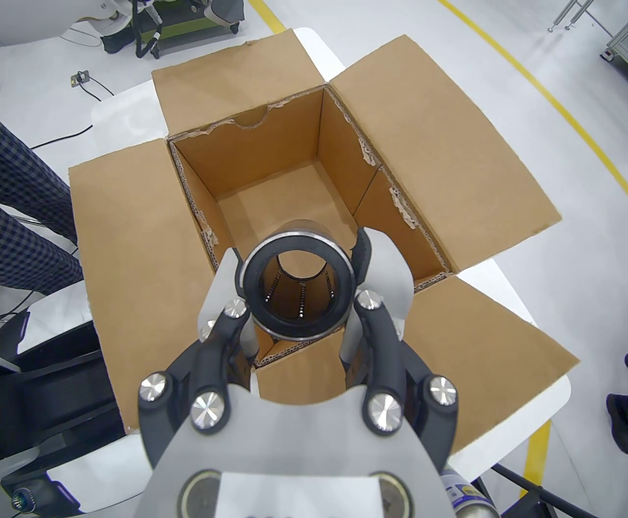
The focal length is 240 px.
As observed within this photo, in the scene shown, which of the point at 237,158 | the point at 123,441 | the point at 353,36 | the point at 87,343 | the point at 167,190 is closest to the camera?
the point at 167,190

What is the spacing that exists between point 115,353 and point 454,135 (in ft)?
1.38

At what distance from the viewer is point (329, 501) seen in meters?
0.04

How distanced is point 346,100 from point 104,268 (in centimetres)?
34.9

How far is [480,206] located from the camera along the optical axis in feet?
0.80

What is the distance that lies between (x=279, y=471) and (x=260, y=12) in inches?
88.83

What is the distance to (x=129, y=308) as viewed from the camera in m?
0.22

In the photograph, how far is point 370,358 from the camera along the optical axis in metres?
0.07

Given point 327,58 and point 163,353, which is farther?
point 327,58

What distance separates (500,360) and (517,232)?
14.1 cm

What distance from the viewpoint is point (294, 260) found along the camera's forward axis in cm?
40.3

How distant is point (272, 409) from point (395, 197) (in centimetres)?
26.9

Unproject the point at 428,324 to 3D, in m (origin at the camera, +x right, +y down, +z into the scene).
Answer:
(0.111, 0.070, 0.208)

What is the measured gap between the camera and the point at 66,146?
1103 millimetres

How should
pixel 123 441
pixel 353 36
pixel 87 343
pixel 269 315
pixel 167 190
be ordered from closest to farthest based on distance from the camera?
1. pixel 269 315
2. pixel 167 190
3. pixel 123 441
4. pixel 87 343
5. pixel 353 36

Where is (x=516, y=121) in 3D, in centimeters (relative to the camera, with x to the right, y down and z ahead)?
(132.9, -79.6, 135.6)

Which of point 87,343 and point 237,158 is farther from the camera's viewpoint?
point 87,343

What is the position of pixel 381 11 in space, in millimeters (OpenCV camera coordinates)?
(572, -1791, 1630)

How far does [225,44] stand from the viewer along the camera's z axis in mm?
1383

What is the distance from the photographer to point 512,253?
1.05m

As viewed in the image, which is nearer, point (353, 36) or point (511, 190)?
point (511, 190)

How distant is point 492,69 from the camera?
59.22 inches

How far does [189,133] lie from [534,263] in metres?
1.46
